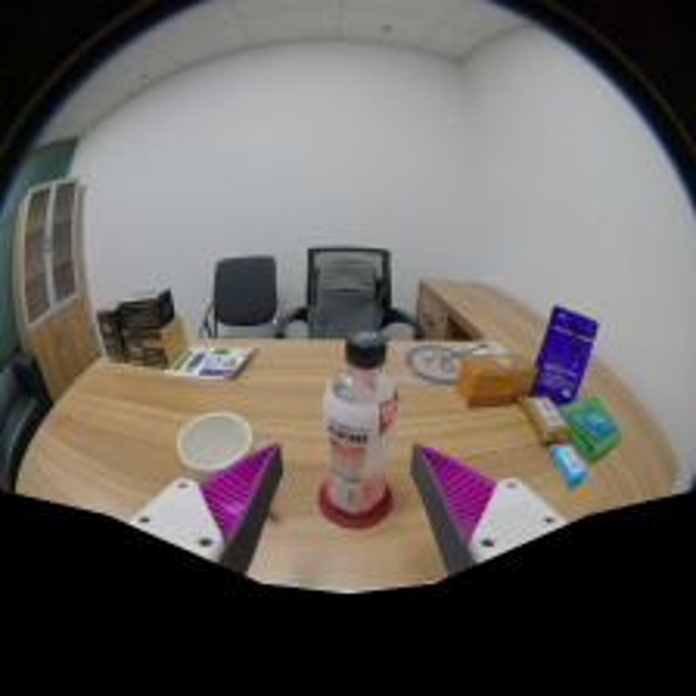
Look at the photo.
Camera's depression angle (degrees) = 27
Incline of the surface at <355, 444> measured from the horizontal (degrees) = 89
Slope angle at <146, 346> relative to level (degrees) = 88
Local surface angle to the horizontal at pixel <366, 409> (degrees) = 60
